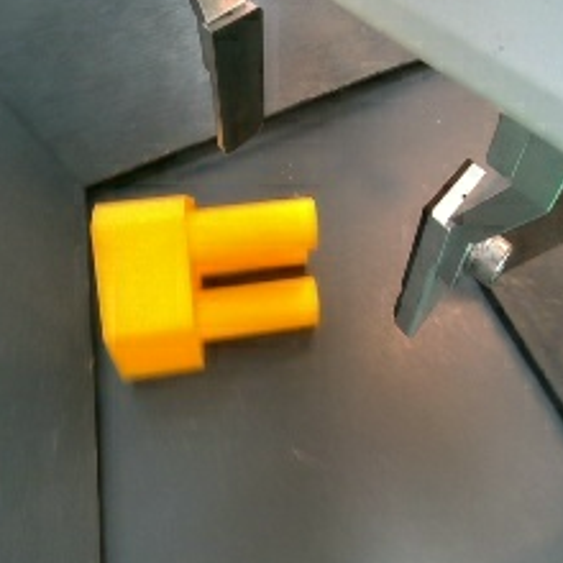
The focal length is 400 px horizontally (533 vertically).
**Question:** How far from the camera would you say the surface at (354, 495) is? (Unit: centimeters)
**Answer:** 17.3 cm.

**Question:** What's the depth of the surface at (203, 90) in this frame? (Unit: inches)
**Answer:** 10.8 in.

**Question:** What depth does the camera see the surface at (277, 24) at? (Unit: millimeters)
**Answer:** 280 mm.

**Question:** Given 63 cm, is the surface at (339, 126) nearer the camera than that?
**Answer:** Yep.

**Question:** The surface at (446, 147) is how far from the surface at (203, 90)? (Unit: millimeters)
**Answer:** 168 mm.

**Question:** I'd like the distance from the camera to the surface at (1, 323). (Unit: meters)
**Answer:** 0.183 m.

